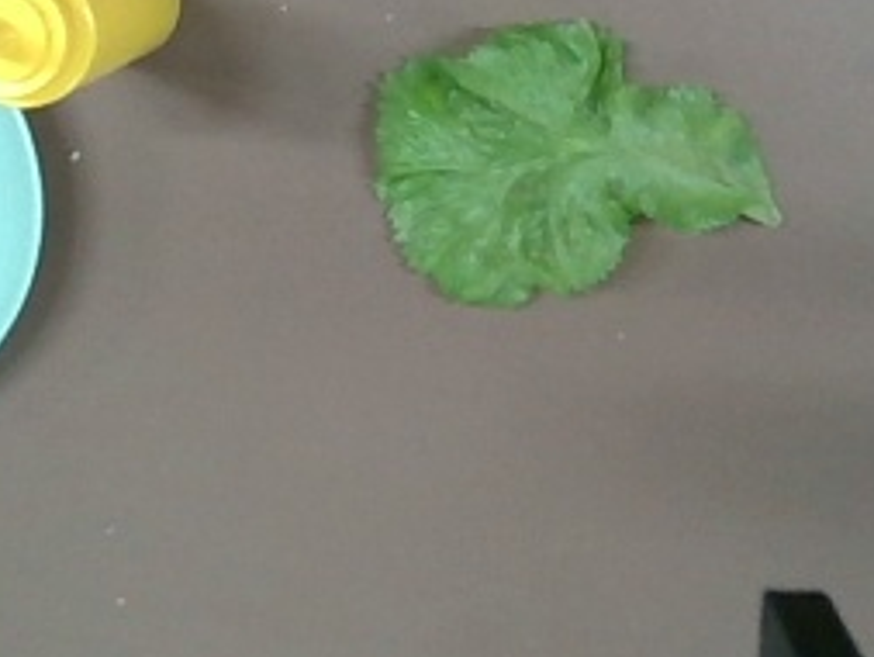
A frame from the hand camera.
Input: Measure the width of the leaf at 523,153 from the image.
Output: 6 inches
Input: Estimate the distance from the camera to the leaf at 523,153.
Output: 22 inches
